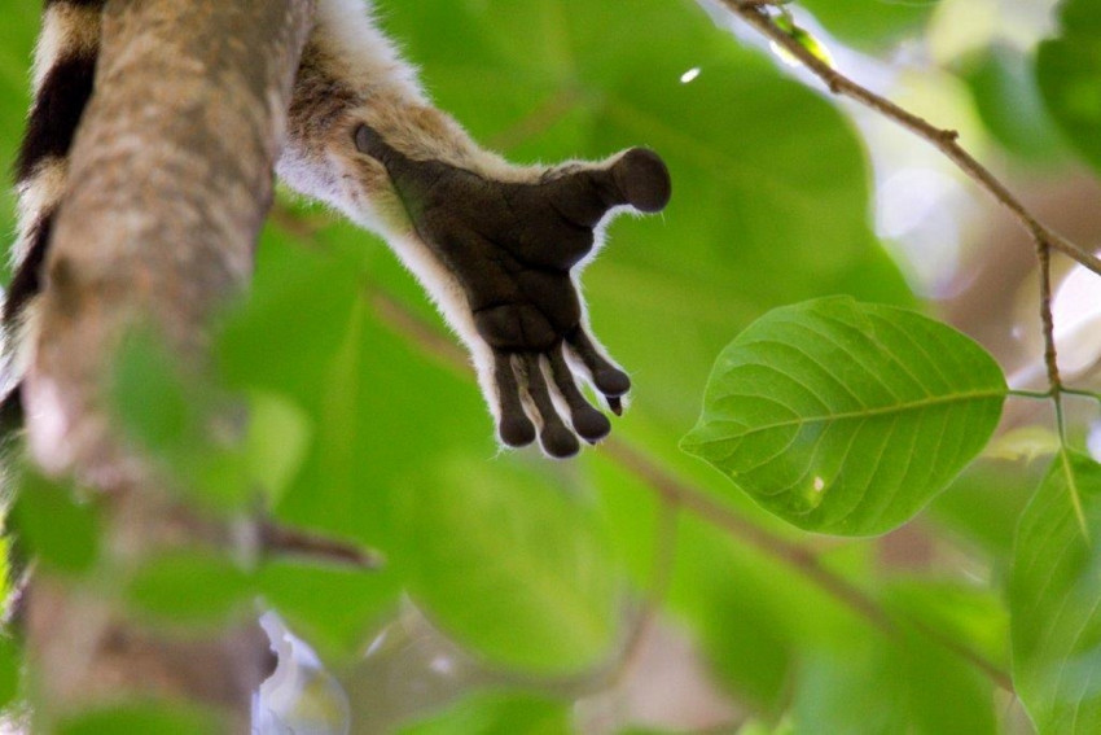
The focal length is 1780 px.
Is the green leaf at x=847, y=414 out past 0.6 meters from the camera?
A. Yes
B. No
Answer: B
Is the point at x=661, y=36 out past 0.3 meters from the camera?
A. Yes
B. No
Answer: A
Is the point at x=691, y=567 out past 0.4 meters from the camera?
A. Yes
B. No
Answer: A
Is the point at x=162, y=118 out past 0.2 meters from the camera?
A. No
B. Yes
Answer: B
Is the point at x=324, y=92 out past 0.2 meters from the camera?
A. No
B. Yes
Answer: B
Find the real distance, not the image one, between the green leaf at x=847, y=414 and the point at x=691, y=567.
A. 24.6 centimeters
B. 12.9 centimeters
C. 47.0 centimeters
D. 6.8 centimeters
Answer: A
